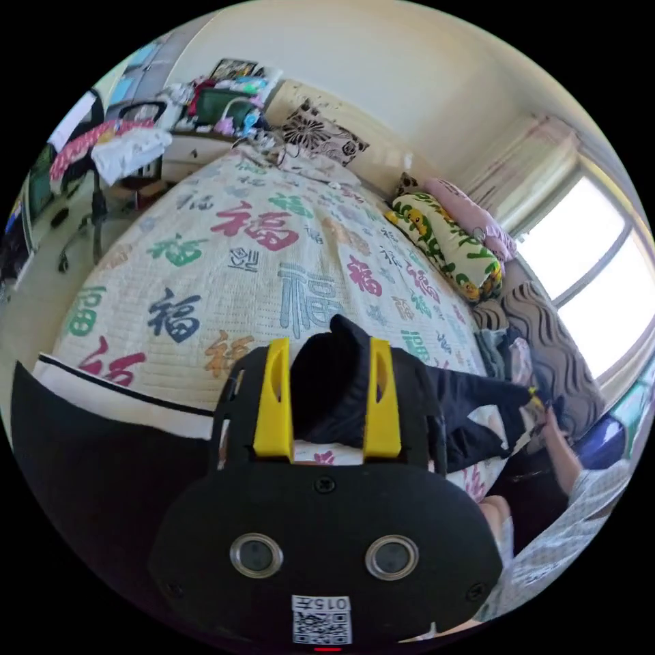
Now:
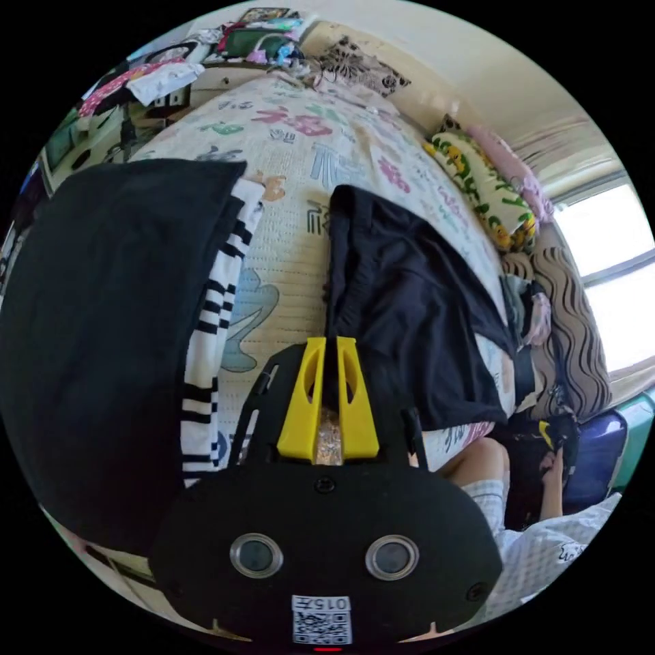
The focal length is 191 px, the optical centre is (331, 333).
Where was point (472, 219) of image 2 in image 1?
[440, 284]
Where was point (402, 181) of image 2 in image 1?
[373, 282]
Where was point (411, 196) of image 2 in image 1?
[383, 297]
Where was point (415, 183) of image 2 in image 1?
[385, 277]
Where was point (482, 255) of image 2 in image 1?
[456, 324]
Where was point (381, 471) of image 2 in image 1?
on the gripper
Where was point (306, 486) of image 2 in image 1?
on the gripper
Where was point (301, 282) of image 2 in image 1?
hidden
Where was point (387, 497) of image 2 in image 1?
on the gripper
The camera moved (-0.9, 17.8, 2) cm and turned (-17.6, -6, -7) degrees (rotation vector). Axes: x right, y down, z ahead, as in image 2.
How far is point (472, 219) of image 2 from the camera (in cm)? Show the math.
In image 1: (440, 284)
Lens distortion: too large to triangulate
Estimated depth ≈ 84.8 cm
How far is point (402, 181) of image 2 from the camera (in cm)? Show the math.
In image 1: (373, 282)
Lens distortion: too large to triangulate
Estimated depth ≈ 47.6 cm
